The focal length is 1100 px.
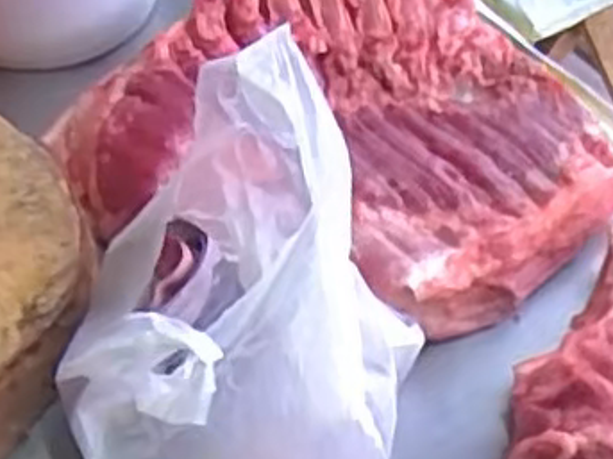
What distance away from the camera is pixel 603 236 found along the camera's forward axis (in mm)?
774

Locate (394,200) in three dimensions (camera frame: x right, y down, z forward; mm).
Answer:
(60, -20, 748)

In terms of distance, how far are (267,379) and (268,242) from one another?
10.3cm

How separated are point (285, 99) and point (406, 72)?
0.202 metres

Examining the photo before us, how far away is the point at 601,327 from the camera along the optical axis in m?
0.688

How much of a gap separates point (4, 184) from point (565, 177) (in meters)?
0.372

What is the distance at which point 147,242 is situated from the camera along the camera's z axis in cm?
66.8

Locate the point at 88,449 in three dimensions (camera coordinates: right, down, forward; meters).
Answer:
(-0.118, 0.120, 0.620)

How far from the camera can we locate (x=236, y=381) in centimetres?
60.1

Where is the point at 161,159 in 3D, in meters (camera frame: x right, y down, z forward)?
(-0.100, -0.049, 0.774)

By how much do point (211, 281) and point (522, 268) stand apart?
0.705ft

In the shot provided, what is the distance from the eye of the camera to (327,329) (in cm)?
61.3

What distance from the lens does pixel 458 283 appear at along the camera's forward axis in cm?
71.2

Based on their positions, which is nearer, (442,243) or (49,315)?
(49,315)

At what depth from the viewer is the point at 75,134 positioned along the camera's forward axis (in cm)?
81.5

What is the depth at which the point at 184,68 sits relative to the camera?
2.661 feet

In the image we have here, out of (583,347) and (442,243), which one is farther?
(442,243)

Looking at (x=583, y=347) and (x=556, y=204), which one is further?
(x=556, y=204)

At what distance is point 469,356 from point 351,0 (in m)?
0.302

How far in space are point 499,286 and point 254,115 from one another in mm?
201

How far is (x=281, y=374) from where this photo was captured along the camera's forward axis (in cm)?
60.5
